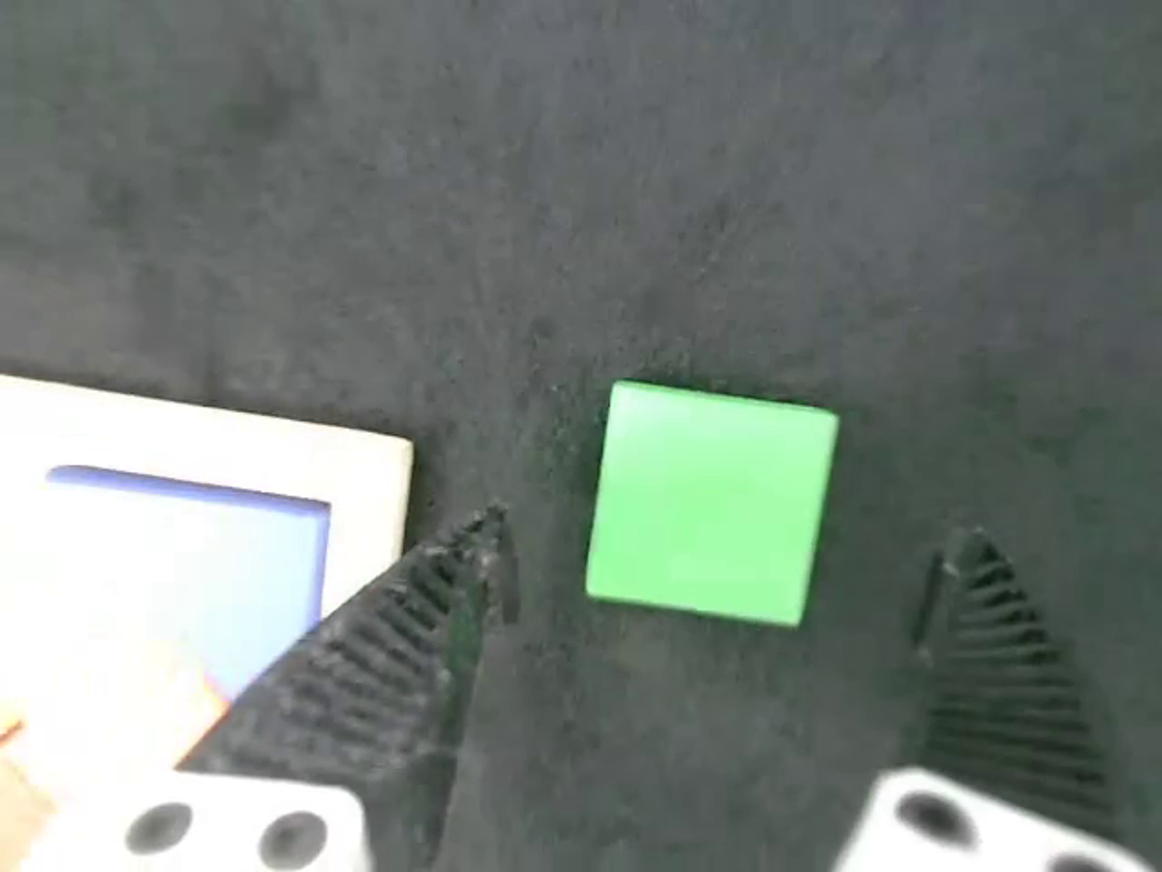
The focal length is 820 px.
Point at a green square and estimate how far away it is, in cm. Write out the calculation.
Pixel: (712, 491)
Edges: (600, 488), (819, 519)
Apparent size = √((819 - 600)² + (519 - 488)²) = 221 px
Physical size ≈ 3.4 cm
Distance from the camera = focal length × physical size / apparent size = 820 × 3.4 / 221 = 12.6 cm
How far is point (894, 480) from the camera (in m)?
0.14
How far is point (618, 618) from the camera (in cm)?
14.7
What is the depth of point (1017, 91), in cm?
13.3
